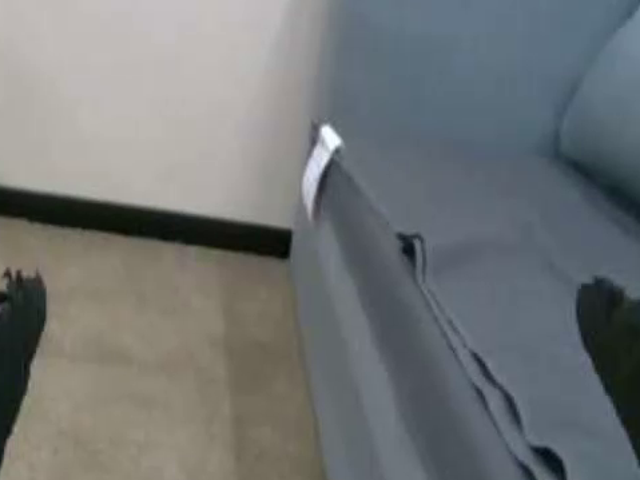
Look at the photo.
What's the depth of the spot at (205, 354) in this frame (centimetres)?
101.5 cm.
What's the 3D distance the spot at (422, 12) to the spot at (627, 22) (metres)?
0.321 m.
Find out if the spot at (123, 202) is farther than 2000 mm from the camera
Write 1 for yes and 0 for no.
0
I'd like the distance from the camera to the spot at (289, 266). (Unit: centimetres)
129.5 cm.
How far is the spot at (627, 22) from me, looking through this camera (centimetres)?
109.3 cm.
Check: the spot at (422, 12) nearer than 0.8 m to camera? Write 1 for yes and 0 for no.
0
